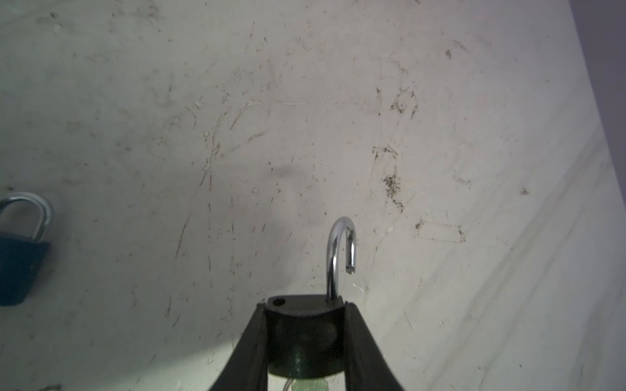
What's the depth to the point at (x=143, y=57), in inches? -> approx. 5 in
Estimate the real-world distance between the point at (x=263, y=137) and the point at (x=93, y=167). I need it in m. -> approx. 0.09 m
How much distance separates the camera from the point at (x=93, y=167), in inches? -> approx. 4 in
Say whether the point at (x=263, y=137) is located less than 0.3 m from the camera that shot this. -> yes
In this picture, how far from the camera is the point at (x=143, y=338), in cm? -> approx. 11 cm
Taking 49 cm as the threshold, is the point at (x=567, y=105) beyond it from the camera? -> no
